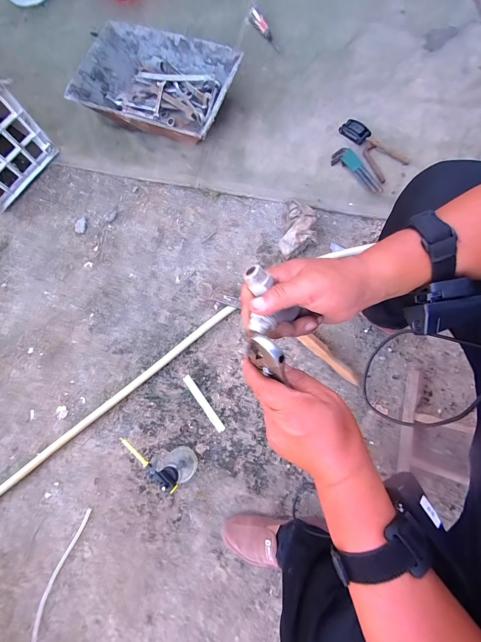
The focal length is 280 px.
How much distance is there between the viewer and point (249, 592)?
26.60 inches

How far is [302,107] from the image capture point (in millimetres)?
853

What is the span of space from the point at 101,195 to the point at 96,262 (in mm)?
222

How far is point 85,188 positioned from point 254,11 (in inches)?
30.50

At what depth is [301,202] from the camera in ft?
2.66

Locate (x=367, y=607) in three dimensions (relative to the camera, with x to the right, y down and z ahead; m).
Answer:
(0.104, 0.235, 0.230)

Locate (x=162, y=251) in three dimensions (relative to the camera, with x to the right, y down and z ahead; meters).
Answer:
(-0.234, -0.208, 0.836)

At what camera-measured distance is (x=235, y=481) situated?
0.72 meters

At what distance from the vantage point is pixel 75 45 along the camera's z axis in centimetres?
93.2

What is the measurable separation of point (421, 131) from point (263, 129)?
45.8cm

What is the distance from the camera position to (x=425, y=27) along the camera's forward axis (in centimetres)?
85.7

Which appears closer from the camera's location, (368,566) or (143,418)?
(368,566)

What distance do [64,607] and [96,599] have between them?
80 mm

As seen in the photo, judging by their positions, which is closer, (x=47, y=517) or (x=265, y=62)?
(x=47, y=517)

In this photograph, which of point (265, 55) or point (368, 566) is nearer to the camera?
point (368, 566)

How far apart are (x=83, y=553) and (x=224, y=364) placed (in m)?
0.58

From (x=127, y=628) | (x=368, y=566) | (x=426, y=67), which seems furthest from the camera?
(x=426, y=67)

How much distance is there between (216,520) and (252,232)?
773mm

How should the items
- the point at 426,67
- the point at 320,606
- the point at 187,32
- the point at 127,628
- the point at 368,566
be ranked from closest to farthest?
the point at 368,566
the point at 320,606
the point at 127,628
the point at 426,67
the point at 187,32

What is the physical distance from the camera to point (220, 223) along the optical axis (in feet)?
2.75

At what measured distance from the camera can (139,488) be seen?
724 millimetres

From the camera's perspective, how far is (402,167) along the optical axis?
30.91 inches

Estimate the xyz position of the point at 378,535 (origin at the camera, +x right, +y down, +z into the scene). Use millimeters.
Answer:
(117, 182, 237)
